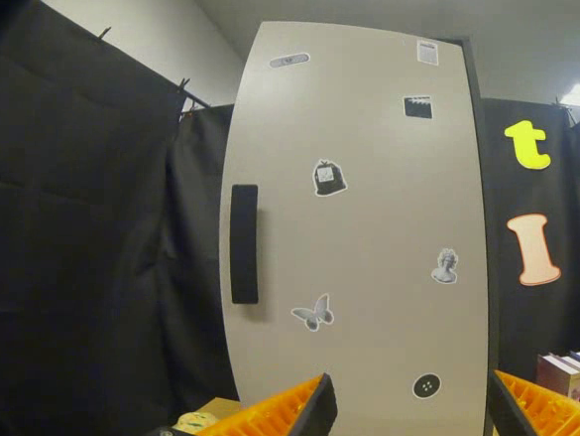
Q: What's the distance from my viewpoint to the butterfly seen at (316, 314) (meters)?
A: 0.273 metres
Q: How far into the scene is the bust seen at (445, 266), counting from the camera (meters)?
A: 0.276 metres
Q: How far back from the lens is the surface at (405, 194) (meters)?
A: 0.294 metres
Q: how far between the bust seen at (445, 266) and the cabinet door seen at (365, 169)
Measure in meters.
A: 0.132 metres
Q: Where along the depth axis is the surface at (550, 343), counting from the camera (meters)?
A: 0.757 metres
Q: What's the distance from my viewpoint to the surface at (552, 406) (meters)?
A: 0.069 metres
Q: i need the depth for the cabinet door seen at (365, 169)
Measure in meters.
A: 0.302 metres
Q: Where along the depth axis is the dark vertical handle seen at (244, 244), counting from the camera (meters)?
A: 0.276 metres
